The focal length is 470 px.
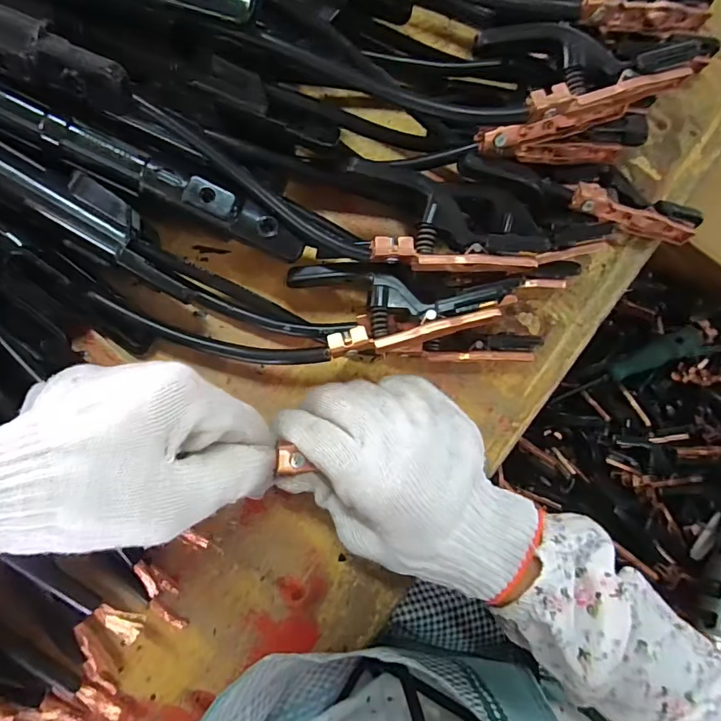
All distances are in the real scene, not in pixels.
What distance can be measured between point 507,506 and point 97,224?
26.2cm

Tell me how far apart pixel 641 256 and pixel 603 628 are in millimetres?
244

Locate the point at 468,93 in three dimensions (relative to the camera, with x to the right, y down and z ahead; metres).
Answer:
(0.068, -0.170, 0.298)

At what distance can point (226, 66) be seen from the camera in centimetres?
24.4

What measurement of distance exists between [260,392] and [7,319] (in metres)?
0.140

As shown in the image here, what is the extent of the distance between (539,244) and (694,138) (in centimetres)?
19.8

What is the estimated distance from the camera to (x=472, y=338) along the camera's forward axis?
29.8 centimetres

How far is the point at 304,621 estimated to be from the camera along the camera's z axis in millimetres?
283

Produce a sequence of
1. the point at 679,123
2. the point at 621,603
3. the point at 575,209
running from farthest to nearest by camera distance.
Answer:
the point at 679,123 → the point at 575,209 → the point at 621,603

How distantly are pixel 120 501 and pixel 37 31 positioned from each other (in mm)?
213

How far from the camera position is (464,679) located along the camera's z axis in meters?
0.252

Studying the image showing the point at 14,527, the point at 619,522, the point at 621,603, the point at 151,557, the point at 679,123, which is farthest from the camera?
the point at 619,522

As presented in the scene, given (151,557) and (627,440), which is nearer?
(151,557)

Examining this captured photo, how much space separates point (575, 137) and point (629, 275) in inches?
4.16

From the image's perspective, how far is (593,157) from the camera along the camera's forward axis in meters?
0.313

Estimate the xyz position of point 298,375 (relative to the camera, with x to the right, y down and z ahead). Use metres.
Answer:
(-0.040, 0.010, 0.297)

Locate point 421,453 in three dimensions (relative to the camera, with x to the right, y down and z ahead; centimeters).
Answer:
(2.8, 4.4, 22.6)

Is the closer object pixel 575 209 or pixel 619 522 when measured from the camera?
pixel 575 209

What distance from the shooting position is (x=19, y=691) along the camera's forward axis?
0.240 meters

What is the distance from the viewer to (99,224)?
233mm

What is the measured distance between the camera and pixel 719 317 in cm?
54.8

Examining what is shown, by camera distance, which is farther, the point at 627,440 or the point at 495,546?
the point at 627,440

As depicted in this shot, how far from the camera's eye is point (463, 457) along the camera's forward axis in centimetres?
23.8
